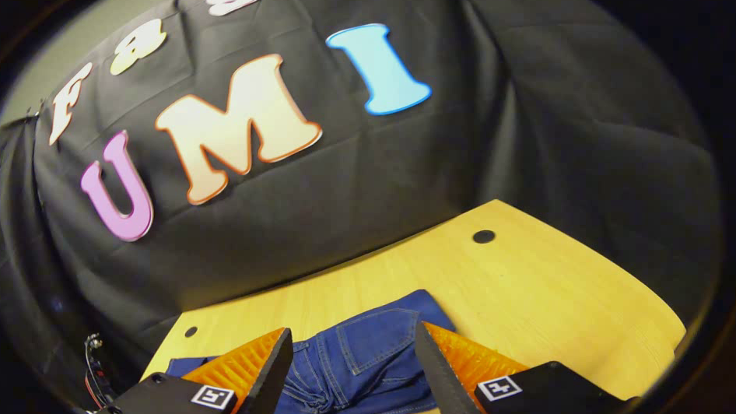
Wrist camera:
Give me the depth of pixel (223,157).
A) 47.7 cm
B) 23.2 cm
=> A
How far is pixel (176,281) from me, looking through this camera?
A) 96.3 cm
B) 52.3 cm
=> B
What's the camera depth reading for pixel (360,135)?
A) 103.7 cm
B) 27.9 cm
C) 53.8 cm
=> C
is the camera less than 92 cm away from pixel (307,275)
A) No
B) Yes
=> B
